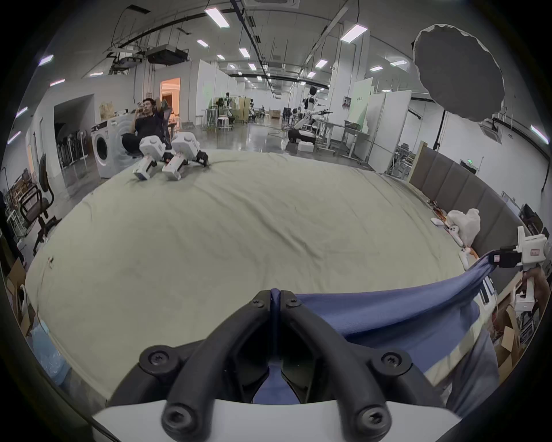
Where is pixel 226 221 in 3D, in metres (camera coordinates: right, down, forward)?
(-0.122, -0.001, 0.390)

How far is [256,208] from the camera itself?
447 millimetres

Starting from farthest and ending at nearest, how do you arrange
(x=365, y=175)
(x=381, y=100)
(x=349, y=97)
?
(x=349, y=97) > (x=381, y=100) > (x=365, y=175)

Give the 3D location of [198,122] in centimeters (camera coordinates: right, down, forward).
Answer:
(-297.7, -378.6, 501.0)

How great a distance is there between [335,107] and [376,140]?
2705 mm

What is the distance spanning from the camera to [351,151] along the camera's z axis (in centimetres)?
347.5

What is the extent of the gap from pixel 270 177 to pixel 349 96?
19.435ft

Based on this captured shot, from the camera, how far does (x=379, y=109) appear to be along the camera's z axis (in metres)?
2.468

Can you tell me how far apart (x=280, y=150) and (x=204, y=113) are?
4.339 m

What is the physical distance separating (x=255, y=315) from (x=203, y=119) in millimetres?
6957

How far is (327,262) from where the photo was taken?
1.069ft

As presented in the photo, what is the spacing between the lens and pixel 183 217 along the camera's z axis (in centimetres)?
38.1

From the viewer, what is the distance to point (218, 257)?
11.84 inches

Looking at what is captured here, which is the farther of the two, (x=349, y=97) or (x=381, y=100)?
(x=349, y=97)

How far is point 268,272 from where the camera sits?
0.289 metres

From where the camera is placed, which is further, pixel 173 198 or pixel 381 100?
pixel 381 100

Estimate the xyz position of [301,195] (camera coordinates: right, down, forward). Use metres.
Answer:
(0.087, -0.089, 0.551)

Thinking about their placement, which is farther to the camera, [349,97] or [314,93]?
[349,97]

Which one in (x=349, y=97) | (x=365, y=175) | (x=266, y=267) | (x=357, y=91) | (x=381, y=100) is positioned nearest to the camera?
(x=266, y=267)

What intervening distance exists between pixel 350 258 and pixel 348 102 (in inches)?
241.12

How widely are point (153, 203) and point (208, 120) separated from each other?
20.483 feet

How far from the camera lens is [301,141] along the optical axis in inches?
131.82

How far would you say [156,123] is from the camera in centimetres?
137.7
